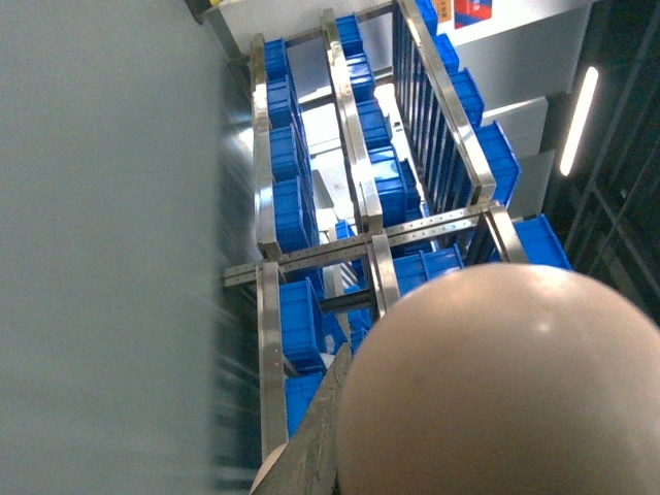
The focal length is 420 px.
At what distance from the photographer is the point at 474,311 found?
0.073 m

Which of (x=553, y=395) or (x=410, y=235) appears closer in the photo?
(x=553, y=395)

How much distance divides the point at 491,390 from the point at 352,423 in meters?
0.026

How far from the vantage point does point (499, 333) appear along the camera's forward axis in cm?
6.9

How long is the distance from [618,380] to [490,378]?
19 millimetres

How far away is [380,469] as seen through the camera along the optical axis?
0.068 m

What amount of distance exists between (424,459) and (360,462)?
0.012 meters

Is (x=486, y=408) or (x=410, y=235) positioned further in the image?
(x=410, y=235)

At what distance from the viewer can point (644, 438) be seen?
2.32 inches

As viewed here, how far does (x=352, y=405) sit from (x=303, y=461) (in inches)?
0.52

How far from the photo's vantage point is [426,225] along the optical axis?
205.1cm

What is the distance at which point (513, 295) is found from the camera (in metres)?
0.073

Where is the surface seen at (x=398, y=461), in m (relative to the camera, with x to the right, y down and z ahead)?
(0.009, 0.033, 0.067)

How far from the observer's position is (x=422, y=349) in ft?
0.234

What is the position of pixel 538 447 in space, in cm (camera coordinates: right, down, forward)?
(2.9, 2.8, 6.1)

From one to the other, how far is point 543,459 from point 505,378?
0.48 inches

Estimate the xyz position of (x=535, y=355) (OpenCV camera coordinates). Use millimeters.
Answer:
(31, 15, 66)

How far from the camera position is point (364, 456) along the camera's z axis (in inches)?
2.79

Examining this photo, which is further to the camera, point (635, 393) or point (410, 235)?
point (410, 235)

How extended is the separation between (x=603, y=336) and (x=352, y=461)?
4.7 centimetres

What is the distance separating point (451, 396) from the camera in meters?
0.066
